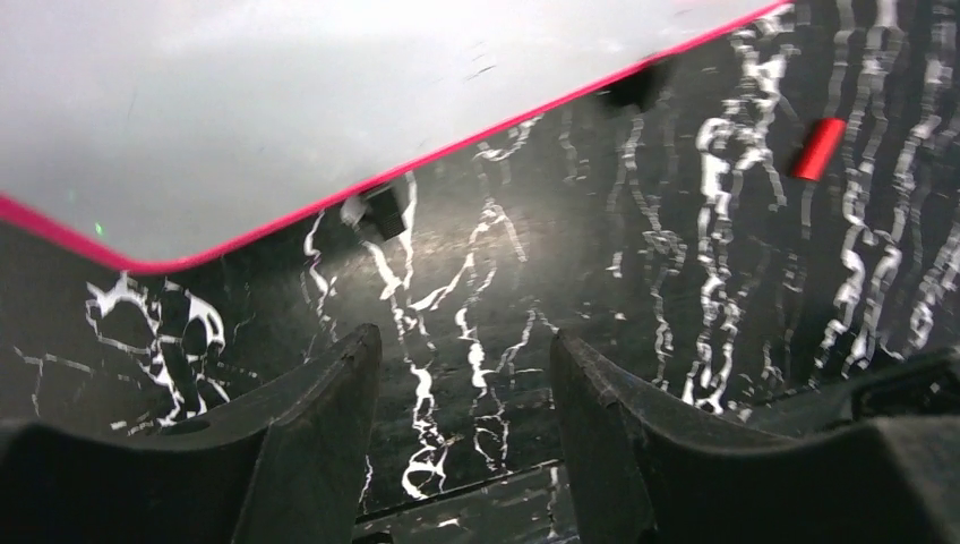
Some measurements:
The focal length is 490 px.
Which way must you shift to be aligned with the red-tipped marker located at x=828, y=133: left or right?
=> Right.
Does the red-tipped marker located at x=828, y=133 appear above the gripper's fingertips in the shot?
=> Yes.
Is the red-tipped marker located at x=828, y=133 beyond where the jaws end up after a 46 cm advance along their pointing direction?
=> No.
